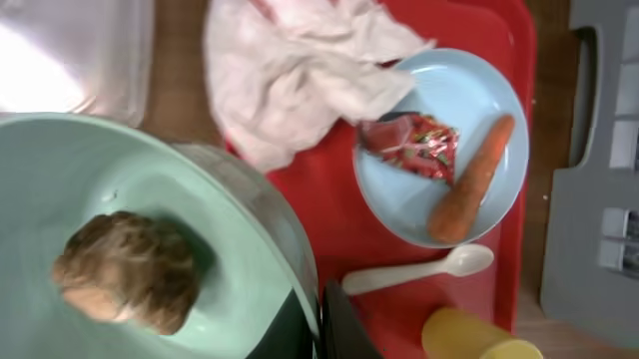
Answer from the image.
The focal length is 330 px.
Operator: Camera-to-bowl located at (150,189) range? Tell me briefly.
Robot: It's roughly 12.3cm from the lens.
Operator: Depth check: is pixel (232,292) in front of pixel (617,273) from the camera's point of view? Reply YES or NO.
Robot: YES
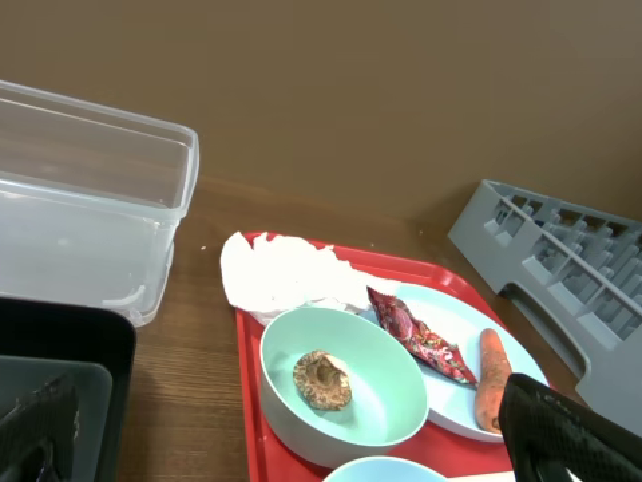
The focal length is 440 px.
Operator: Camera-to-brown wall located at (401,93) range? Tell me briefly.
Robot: It's roughly 58.0cm from the lens.
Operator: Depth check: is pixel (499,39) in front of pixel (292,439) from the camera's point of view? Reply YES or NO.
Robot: NO
